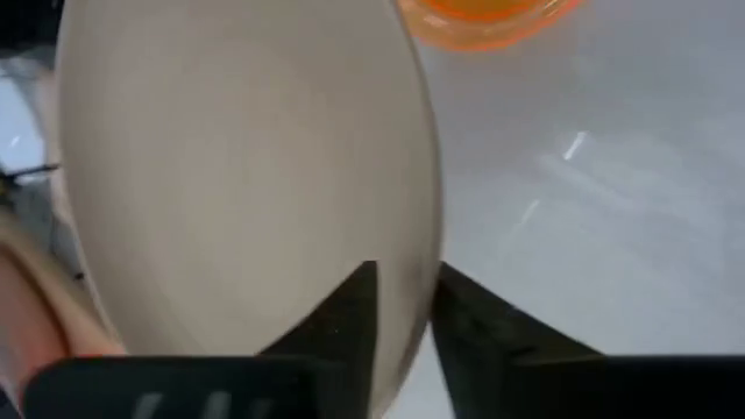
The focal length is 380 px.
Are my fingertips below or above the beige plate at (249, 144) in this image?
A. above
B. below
B. below
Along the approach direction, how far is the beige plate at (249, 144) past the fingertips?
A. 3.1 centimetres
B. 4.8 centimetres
B. 4.8 centimetres
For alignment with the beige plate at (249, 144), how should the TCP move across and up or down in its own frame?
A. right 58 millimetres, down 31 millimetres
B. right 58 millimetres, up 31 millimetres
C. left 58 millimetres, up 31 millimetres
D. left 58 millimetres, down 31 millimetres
C. left 58 millimetres, up 31 millimetres
